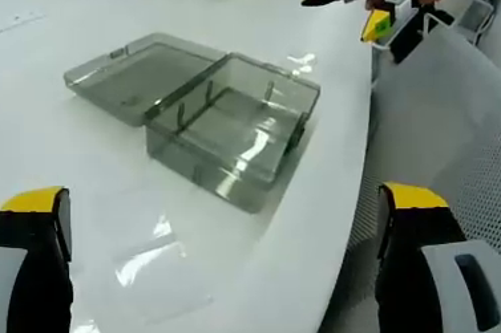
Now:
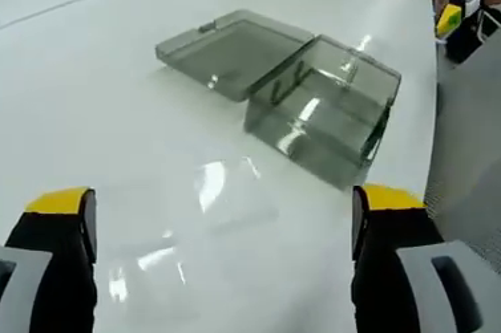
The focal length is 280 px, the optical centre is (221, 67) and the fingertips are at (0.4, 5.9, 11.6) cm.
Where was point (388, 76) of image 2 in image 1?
[306, 89]
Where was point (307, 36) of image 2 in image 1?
[219, 55]
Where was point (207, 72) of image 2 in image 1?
[110, 98]
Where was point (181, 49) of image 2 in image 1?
[90, 77]
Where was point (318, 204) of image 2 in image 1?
[226, 228]
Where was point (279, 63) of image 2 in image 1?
[182, 84]
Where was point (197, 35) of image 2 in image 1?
[107, 61]
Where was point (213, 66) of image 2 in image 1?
[116, 93]
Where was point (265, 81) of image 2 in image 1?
[165, 104]
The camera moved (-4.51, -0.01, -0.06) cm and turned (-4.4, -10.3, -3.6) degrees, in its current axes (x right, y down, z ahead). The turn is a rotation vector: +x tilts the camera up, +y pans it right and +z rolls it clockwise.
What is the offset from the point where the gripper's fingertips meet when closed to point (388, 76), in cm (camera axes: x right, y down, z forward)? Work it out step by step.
Same point in image 1: (306, 89)
Lens distortion: too large to triangulate
Depth by eye ~ 28.2 cm
Right of the camera ~ 19.3 cm
Down from the camera ~ 1.0 cm
Offset = (right, down, depth) - fingertips = (19.3, 1.0, 28.2) - (0.4, 5.9, 11.6) = (18.9, -4.9, 16.6) cm
Between the fingers? no
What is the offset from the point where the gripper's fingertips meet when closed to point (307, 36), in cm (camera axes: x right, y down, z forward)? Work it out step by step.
Same point in image 1: (219, 55)
Lens distortion: too large to triangulate
Depth by eye ~ 34.0 cm
Right of the camera ~ 10.9 cm
Down from the camera ~ -3.9 cm
Offset = (right, down, depth) - fingertips = (10.9, -3.9, 34.0) - (0.4, 5.9, 11.6) = (10.5, -9.8, 22.4) cm
Between the fingers? no
